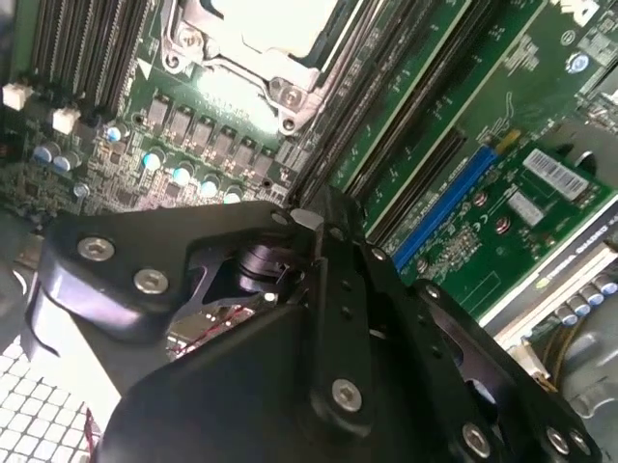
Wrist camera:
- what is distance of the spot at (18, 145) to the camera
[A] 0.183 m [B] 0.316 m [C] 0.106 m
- [A] 0.183 m
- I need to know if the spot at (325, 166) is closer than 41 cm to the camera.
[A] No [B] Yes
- [B] Yes
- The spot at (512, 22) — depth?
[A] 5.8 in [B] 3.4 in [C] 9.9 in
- [A] 5.8 in
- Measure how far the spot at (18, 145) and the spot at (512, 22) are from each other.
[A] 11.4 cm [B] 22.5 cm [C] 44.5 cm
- [B] 22.5 cm
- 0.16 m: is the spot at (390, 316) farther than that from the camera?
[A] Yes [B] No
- [B] No
